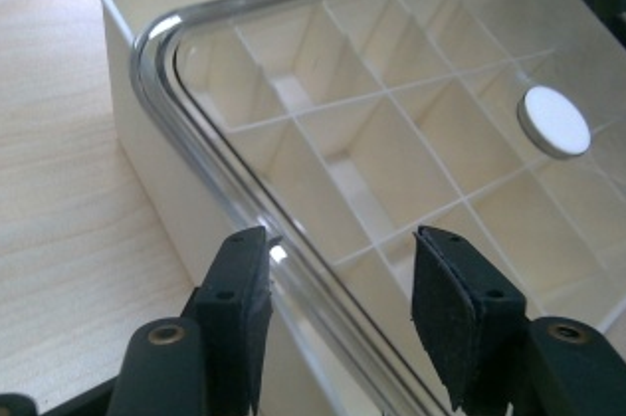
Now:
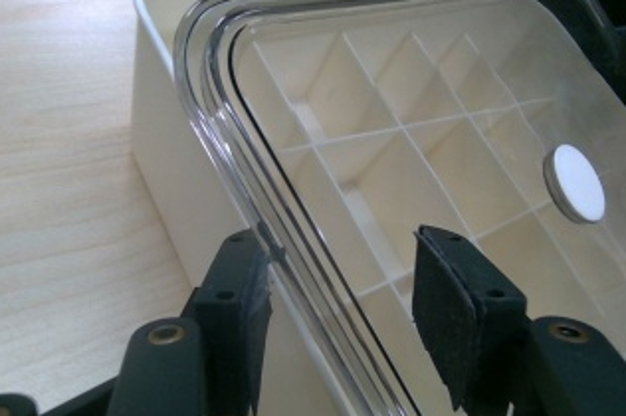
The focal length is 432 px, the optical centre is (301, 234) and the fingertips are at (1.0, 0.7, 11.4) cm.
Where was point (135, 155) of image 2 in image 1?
[121, 141]
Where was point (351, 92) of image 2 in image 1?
[335, 59]
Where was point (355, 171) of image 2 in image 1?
[346, 139]
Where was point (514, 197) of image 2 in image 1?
[508, 155]
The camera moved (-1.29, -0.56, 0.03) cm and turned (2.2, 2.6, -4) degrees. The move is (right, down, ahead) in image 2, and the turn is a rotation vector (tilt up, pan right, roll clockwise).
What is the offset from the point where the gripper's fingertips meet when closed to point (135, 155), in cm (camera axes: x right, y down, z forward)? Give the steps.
Same point in image 1: (121, 141)
Lens distortion: small
With the camera's turn undone = (121, 141) rotated by (-2.2, -2.6, 4) degrees = (106, 143)
Parallax in x = 106 - 135 = -29 px
Pixels from centre = 106 - 301 = -195 px
Depth = (focal length * move right - pixels from centre * move ahead) / parallax = (432 * (-1.29) - (-195) * 0.03) / (-29) = (-557.28 - (-5.85)) / (-29) = -551.43 / (-29) = 19.0 cm
Right of the camera = (x - centre x) * depth / focal length = (135 - 301) * 19.0 / 432 = -7.3 cm
Down from the camera = (y - centre y) * depth / focal length = (155 - 234) * 19.0 / 432 = -3.5 cm
Offset = (right, down, depth) - fingertips = (-7.3, -3.5, 19.0) - (1.0, 0.7, 11.4) = (-8.3, -4.2, 7.6) cm
If I closed now, would that point be between the fingertips? no
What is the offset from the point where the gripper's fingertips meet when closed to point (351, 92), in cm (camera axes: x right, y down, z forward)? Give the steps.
Same point in image 1: (335, 59)
Lens distortion: small
With the camera's turn undone = (335, 59) rotated by (-2.2, -2.6, 4) degrees = (326, 81)
Parallax in x = 326 - 351 = -25 px
Pixels from centre = 326 - 301 = 25 px
Depth = (focal length * move right - pixels from centre * move ahead) / parallax = (432 * (-1.29) - 25 * 0.03) / (-25) = (-557.28 - 0.75) / (-25) = -558.03 / (-25) = 22.3 cm
Right of the camera = (x - centre x) * depth / focal length = (351 - 301) * 22.3 / 432 = 2.6 cm
Down from the camera = (y - centre y) * depth / focal length = (92 - 234) * 22.3 / 432 = -7.3 cm
Offset = (right, down, depth) - fingertips = (2.6, -7.3, 22.3) - (1.0, 0.7, 11.4) = (1.6, -8.0, 10.9) cm
If I closed now, would that point be between the fingertips? no
